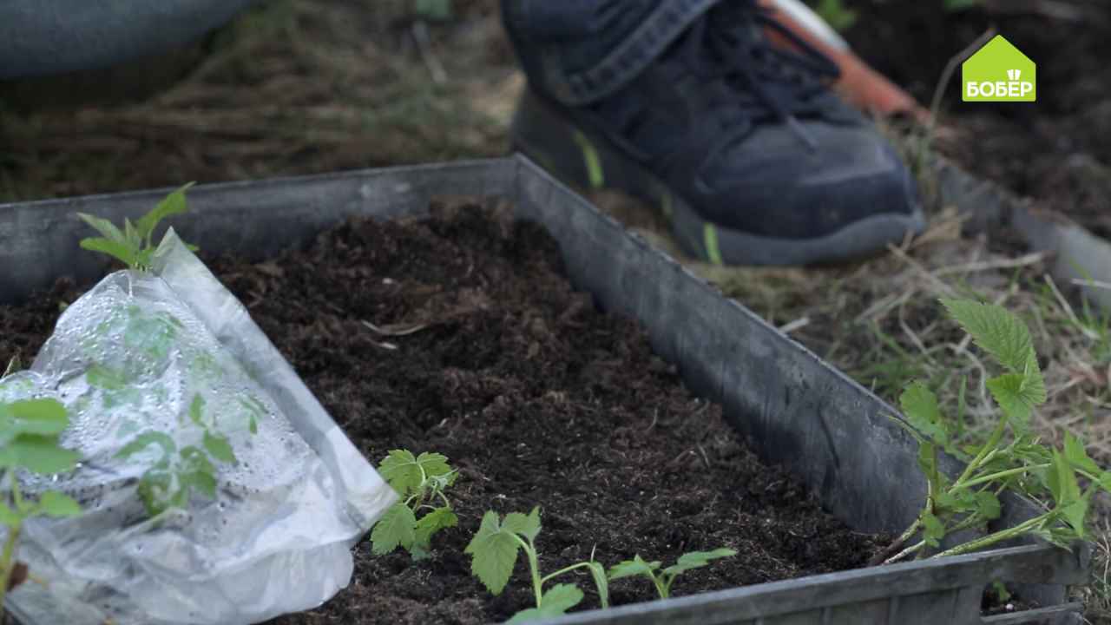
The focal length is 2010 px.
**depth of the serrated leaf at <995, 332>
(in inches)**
The depth of the serrated leaf at <995, 332> is 36.2 in.

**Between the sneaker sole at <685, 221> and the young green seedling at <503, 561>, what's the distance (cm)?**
The real-world distance between the sneaker sole at <685, 221> and the young green seedling at <503, 561> is approximately 50.6 cm.

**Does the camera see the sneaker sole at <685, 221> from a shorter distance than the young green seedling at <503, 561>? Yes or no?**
No.

